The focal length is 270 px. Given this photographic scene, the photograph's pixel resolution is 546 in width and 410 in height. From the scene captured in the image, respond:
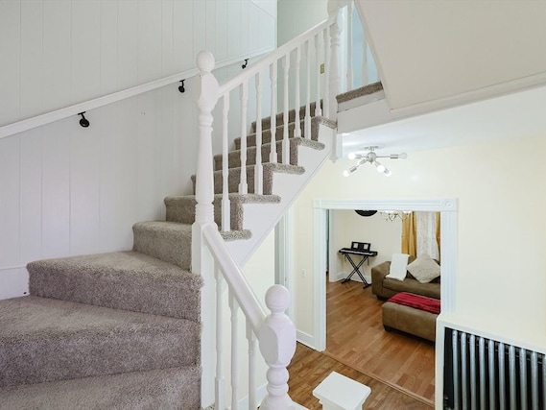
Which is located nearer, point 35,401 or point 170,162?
point 35,401

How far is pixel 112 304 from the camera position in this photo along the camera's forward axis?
4.23 feet

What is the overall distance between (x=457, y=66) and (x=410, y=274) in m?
5.14

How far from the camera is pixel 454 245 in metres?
2.79

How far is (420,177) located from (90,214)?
10.0 feet

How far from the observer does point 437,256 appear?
5869mm

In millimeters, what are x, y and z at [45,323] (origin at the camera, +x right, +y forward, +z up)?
(-942, 1095, -488)

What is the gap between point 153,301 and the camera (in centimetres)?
121

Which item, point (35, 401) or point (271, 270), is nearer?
point (35, 401)

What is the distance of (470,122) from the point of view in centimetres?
177

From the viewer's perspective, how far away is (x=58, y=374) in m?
1.02

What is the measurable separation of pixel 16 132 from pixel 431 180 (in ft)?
11.1

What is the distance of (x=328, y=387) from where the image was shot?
3.92 feet

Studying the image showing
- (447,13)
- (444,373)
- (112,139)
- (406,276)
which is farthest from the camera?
(406,276)

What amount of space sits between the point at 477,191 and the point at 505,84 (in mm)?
1672

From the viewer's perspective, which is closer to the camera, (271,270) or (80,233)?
(80,233)

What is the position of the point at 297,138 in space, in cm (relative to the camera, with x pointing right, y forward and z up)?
(15, 173, 41)

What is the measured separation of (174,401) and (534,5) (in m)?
2.01

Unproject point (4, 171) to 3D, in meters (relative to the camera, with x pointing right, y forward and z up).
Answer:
(-1.48, 1.45, 0.19)

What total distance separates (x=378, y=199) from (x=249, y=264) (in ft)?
5.61

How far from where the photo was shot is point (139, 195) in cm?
197

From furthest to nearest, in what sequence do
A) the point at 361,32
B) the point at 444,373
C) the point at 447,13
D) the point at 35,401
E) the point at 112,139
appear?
1. the point at 361,32
2. the point at 444,373
3. the point at 112,139
4. the point at 447,13
5. the point at 35,401

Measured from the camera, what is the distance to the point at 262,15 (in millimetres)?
2945
